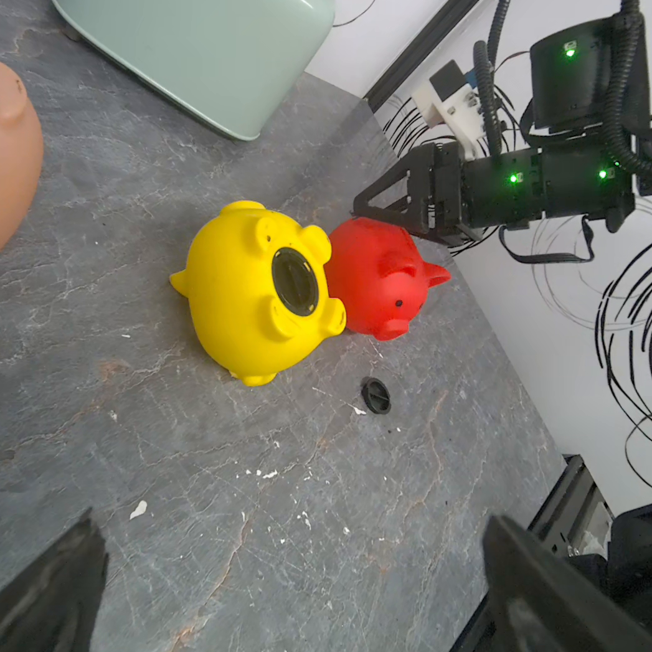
In gripper-forward terms, how far away is the red piggy bank from the tips in inches?
Close to 11.0 inches.
Quick one: lateral offset from the jaws to the red piggy bank in inches?
3.1 inches right.
